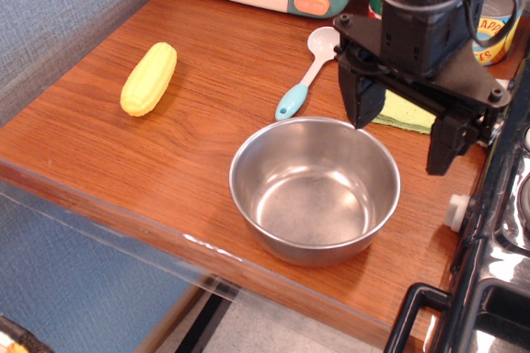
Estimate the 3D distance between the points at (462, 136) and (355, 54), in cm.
7.3
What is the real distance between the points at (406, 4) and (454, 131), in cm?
7.2
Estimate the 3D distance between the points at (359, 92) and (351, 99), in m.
0.009
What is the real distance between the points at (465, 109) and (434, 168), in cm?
4.7
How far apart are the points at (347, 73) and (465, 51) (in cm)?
6.3
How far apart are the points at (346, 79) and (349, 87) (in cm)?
0.6
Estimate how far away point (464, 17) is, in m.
0.265
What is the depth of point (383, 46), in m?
0.276
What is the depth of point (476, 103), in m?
0.270
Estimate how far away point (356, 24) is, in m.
0.301
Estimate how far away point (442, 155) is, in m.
0.291
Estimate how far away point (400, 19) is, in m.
0.256
